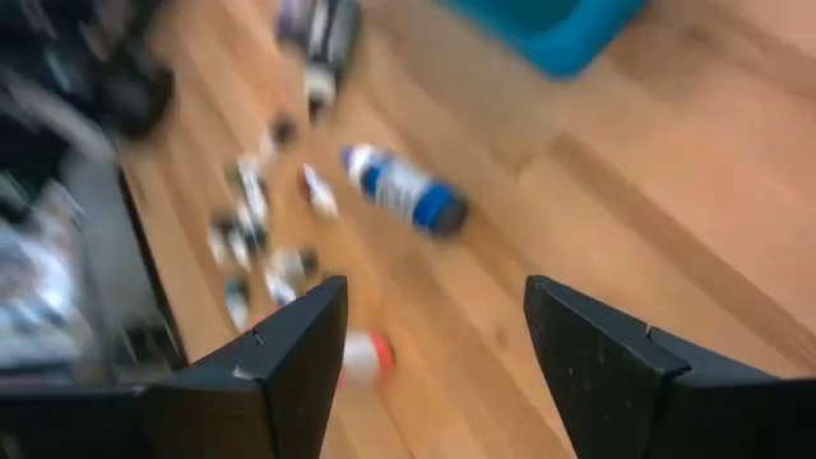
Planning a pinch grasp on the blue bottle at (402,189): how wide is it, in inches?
approximately 1.4 in
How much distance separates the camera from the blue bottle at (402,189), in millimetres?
approximately 287 mm
